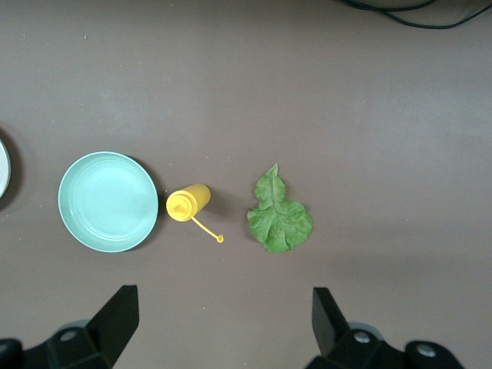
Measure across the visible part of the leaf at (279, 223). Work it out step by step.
True size ≈ 13.9 cm
Opposite edges: (256, 187), (295, 246)
Size in pixels = √((295 − 256)² + (246 − 187)²) = 71 px
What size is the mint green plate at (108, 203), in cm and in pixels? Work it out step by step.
True size ≈ 19.7 cm
Opposite edges: (108, 151), (108, 251)
Size in pixels = 251 − 151 = 100 px
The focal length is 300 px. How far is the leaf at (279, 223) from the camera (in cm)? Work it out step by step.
Distance from the camera = focal length × true size ÷ size in pixels = 300 × 13.9 ÷ 71 = 58.7 cm
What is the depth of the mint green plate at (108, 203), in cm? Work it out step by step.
Distance from the camera = focal length × true size ÷ size in pixels = 300 × 19.7 ÷ 100 = 59.1 cm
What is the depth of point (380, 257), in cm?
59.1
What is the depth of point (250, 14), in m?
0.550
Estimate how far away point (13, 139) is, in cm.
59.3
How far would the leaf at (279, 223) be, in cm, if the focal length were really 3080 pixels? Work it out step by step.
Distance from the camera = focal length × true size ÷ size in pixels = 3080 × 13.9 ÷ 71 = 603.0 cm
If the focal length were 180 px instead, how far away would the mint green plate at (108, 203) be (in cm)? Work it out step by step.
Distance from the camera = focal length × true size ÷ size in pixels = 180 × 19.7 ÷ 100 = 35.5 cm
